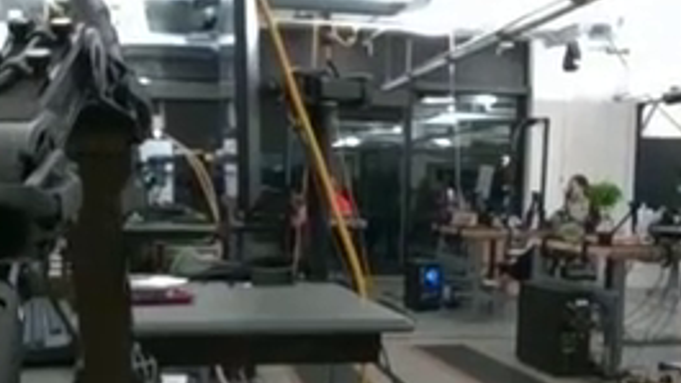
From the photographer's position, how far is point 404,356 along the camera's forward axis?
16.796ft

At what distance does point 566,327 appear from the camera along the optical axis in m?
4.844

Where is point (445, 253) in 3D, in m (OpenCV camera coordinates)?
(0.740, 0.447, 5.855)

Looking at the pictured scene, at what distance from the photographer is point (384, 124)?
5.731 m

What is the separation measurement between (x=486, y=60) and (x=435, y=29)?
1.325 ft

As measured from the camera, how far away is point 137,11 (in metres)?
5.229

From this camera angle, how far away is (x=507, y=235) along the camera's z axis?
555.5 cm

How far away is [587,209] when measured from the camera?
5.262m

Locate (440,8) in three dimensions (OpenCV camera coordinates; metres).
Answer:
(0.653, -1.176, 5.613)

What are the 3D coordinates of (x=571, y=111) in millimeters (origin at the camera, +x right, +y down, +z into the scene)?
(1553, -519, 5695)

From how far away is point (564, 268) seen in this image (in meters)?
5.319

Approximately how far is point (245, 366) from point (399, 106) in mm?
4671

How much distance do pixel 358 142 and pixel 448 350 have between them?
5.037 ft

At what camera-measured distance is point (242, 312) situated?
1.203 metres

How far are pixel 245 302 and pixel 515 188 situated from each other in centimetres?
455.5

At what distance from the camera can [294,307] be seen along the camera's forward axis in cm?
126.7

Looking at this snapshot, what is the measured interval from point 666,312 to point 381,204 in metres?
1.973
